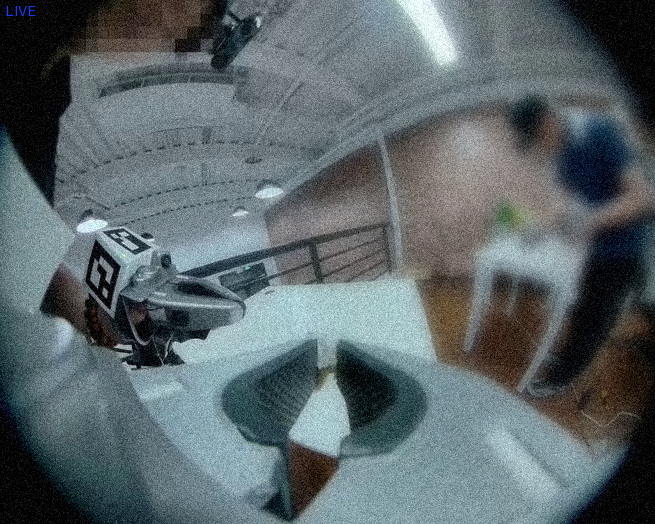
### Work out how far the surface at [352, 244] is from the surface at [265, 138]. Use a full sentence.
The real-world distance between the surface at [352, 244] and the surface at [265, 138] is approximately 2.76 metres.

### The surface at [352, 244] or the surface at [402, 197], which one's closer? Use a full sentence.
Comparing the surface at [402, 197] with the surface at [352, 244], the nearer to the camera is the surface at [402, 197].

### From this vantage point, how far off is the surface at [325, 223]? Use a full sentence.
From the lens, the surface at [325, 223] is about 3.66 metres away.

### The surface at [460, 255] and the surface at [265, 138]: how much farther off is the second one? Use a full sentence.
Relative to the surface at [460, 255], the surface at [265, 138] is further back by 0.57 metres.

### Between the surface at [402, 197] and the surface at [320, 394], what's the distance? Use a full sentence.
The surface at [402, 197] and the surface at [320, 394] sit about 2.63 metres from each other.

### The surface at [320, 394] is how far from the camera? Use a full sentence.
The estimated depth of the surface at [320, 394] from the camera is 0.23 metres.

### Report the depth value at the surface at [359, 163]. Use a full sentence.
From the lens, the surface at [359, 163] is about 2.53 metres away.

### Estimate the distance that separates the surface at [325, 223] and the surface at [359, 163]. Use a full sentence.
The straight-line distance between the surface at [325, 223] and the surface at [359, 163] is 1.57 metres.

